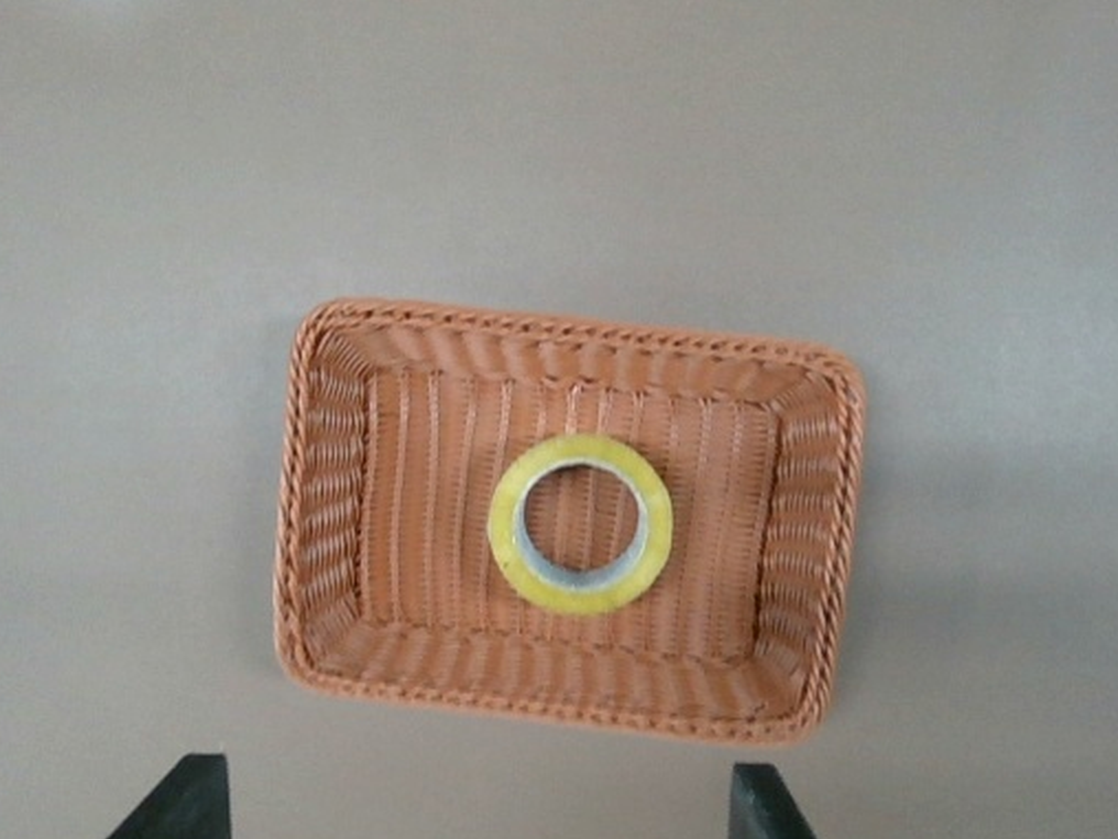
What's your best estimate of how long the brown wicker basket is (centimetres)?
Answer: 34.4cm
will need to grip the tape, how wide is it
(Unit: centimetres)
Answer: 11.2cm
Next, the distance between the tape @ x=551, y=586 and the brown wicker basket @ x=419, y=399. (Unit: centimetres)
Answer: 15.4cm
